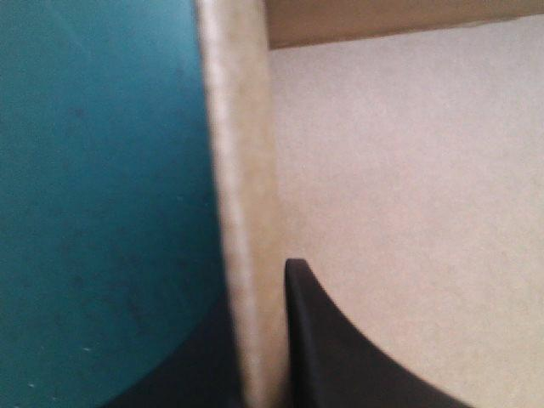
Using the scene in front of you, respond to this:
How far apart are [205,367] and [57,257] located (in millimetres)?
113

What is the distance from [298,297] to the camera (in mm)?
94

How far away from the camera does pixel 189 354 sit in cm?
7.3

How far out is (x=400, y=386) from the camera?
6.2 centimetres

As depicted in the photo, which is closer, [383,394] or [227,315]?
[383,394]

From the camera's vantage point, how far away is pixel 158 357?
0.554ft

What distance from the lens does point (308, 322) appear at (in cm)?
8.4

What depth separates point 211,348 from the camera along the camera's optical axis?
0.075 metres

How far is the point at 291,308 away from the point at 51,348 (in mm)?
123

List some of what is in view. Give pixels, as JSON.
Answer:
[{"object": "teal-green cover", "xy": [94, 171]}]

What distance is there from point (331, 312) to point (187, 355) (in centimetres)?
3.1

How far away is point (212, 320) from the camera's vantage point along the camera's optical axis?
0.086 meters

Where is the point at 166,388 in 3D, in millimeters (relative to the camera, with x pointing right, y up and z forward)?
(-15, -31, 63)

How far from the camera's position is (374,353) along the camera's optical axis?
0.073m

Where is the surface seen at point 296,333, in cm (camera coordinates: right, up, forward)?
(0.6, -3.1, 8.7)

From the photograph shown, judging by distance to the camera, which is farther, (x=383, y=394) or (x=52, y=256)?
(x=52, y=256)

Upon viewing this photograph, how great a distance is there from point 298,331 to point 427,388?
2.9cm
